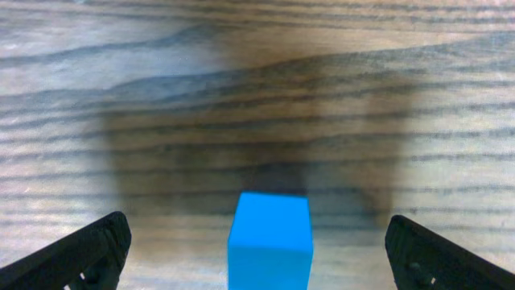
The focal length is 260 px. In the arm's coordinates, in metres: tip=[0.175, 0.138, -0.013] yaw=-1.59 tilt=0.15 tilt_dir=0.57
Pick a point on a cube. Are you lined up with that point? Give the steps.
Cube: pixel (269, 246)
Spot straight below the gripper: (257, 228)
Error right in the image ≈ 0.006 m
Error up in the image ≈ 0.009 m (measured in the arm's xy plane; from this camera angle, the point appears below the landing spot)
Image right, in the arm's axes = (cos(yaw), sin(yaw)) = (cos(-1.59), sin(-1.59)) = (-0.019, -1.000)
Image up, in the arm's axes = (-sin(yaw), cos(yaw)) = (1.000, -0.019)
Move = error right · image right + error up · image up = 0.006 · (-0.019, -1.000) + 0.009 · (1.000, -0.019) = (0.009, -0.006) m
Goal = tip + move = (0.175, 0.138) + (0.009, -0.006) = (0.184, 0.132) m
Distance to move = √(0.009² + (-0.006)²) = 0.011 m
Lined up (within 0.02 m)? 0.011 < 0.02, so yes
